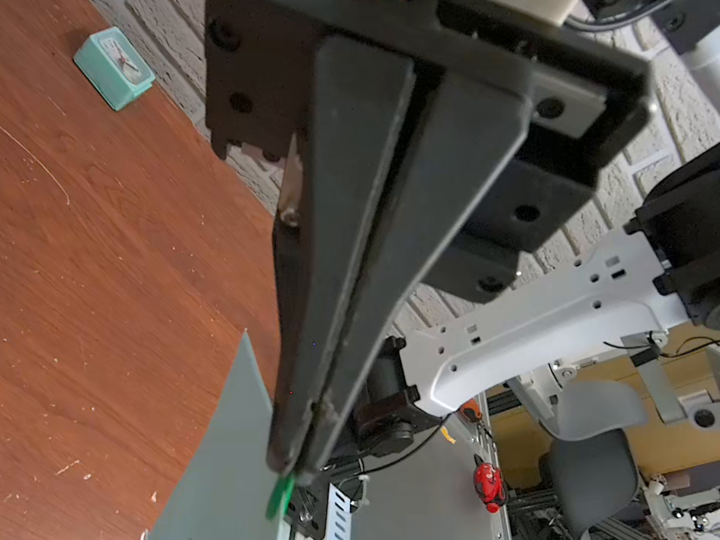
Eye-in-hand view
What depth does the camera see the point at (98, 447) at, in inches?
12.7 in
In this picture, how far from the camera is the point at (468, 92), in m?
0.117 m
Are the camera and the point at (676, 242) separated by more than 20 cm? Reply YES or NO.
YES
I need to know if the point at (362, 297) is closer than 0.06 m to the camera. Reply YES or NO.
NO
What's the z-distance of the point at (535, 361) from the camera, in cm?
42.7 cm
